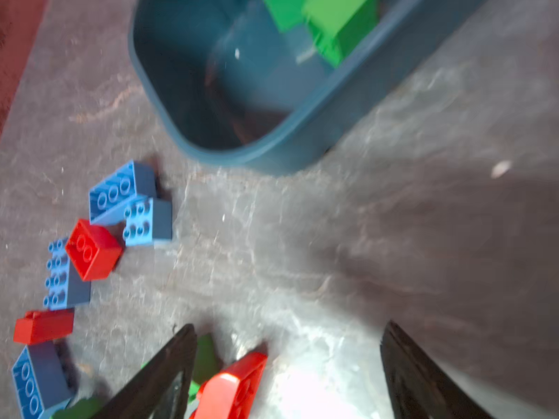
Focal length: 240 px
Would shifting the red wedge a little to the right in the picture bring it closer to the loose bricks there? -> No
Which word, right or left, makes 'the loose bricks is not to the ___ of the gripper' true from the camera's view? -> Right
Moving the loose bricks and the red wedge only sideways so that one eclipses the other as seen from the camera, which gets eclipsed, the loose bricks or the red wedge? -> The loose bricks
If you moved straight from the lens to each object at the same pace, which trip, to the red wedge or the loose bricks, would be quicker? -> The red wedge
